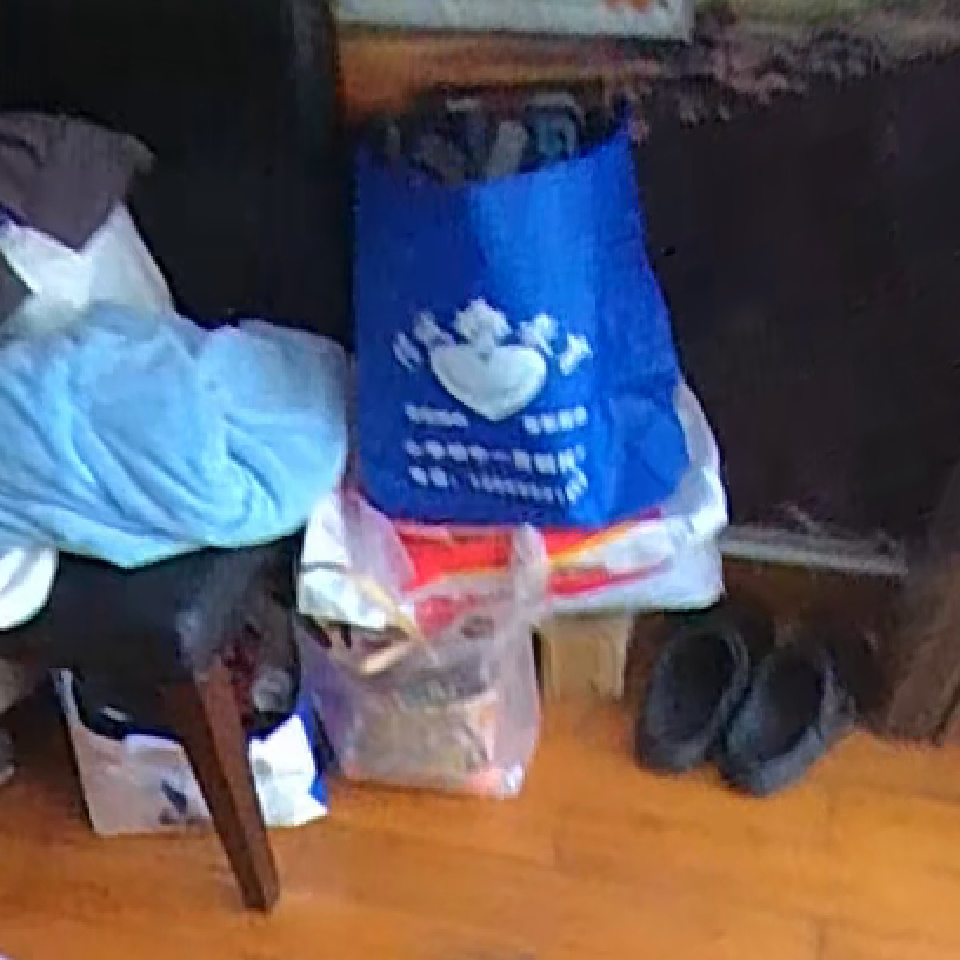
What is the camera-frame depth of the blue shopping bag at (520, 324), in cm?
126.3
